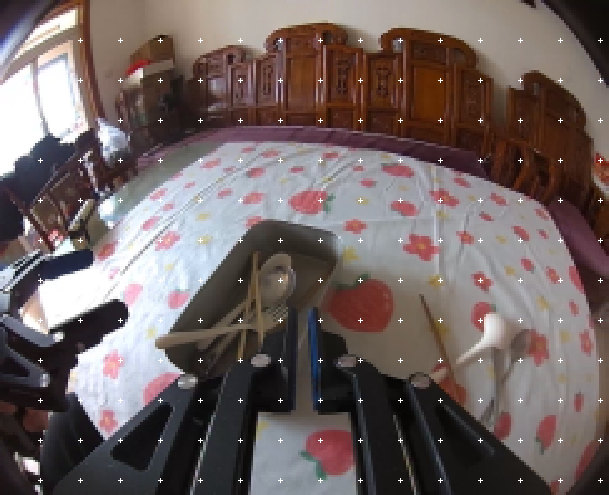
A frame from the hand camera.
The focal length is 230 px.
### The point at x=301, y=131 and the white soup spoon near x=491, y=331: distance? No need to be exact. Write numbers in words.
Forty-seven inches.

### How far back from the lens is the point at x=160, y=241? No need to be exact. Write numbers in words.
Fifteen inches.

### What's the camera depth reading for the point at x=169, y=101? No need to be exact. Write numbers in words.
Forty-eight inches.

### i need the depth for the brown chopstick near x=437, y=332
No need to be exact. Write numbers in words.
Nine inches.

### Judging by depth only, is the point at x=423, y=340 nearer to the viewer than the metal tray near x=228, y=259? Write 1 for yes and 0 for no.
1

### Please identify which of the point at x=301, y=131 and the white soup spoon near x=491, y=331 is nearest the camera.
The white soup spoon near x=491, y=331.

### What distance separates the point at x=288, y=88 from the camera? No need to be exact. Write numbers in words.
Forty-four inches.

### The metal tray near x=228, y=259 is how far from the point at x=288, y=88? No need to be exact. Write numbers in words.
Fifty-two inches.

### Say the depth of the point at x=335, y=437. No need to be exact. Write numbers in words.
Six inches.

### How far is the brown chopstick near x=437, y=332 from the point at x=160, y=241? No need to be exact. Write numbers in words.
Eighteen inches.

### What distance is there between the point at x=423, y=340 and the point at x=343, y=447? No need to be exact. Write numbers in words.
Five inches.

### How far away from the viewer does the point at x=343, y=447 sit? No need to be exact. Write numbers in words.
Six inches.

